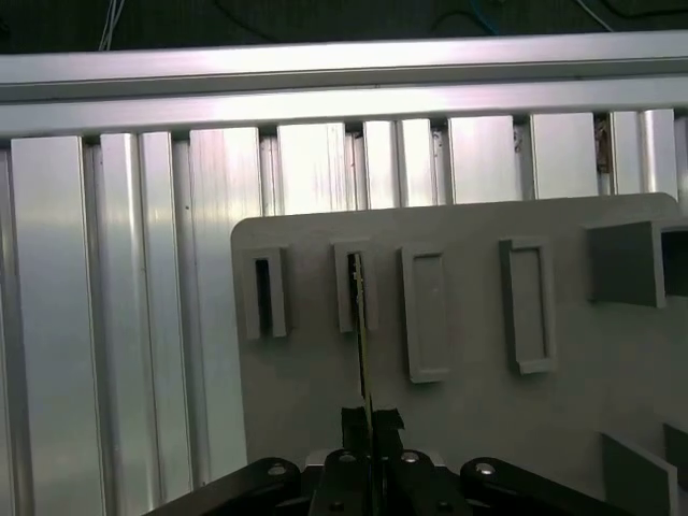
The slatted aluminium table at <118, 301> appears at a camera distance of 193 millimetres.
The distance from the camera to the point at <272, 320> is 182 millimetres.
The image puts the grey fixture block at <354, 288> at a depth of 177 millimetres.
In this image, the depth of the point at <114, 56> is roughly 190 millimetres.
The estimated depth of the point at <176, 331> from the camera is 193 millimetres.
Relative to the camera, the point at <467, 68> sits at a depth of 198 millimetres.
